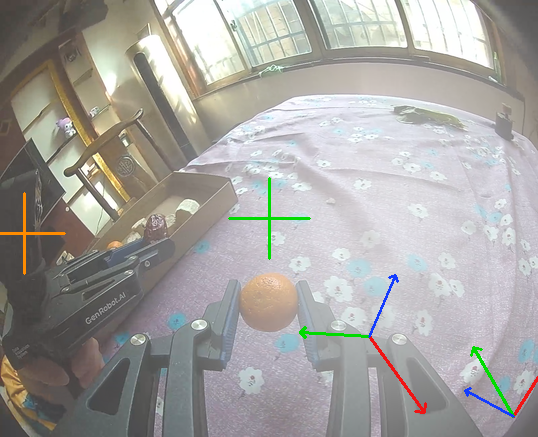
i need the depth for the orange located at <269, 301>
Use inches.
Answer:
approximately 4.0 inches
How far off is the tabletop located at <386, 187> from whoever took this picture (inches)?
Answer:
approximately 8.8 inches
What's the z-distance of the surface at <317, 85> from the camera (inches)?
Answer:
approximately 42.4 inches
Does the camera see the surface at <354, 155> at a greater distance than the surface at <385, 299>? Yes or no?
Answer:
yes
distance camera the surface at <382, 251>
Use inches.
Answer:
approximately 6.3 inches
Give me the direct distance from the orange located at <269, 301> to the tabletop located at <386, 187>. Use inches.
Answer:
approximately 8.3 inches
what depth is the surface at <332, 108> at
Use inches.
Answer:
approximately 18.9 inches
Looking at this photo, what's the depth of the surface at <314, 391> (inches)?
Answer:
approximately 4.5 inches
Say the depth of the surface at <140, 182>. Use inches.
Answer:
approximately 30.5 inches
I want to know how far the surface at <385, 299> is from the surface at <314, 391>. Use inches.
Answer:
approximately 3.5 inches
